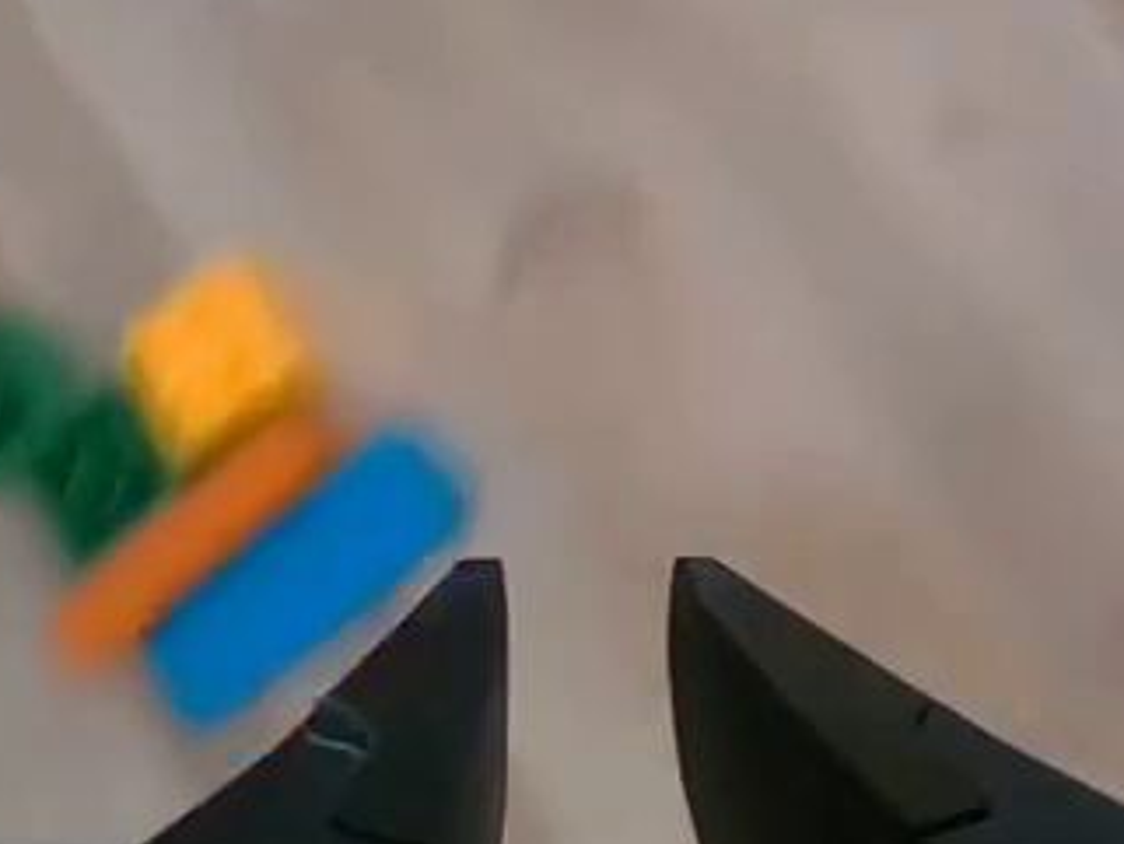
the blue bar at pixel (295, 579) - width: 25 mm
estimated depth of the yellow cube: 236 mm
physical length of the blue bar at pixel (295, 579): 80 mm
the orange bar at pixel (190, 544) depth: 235 mm
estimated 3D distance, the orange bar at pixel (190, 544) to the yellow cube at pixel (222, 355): 39 mm
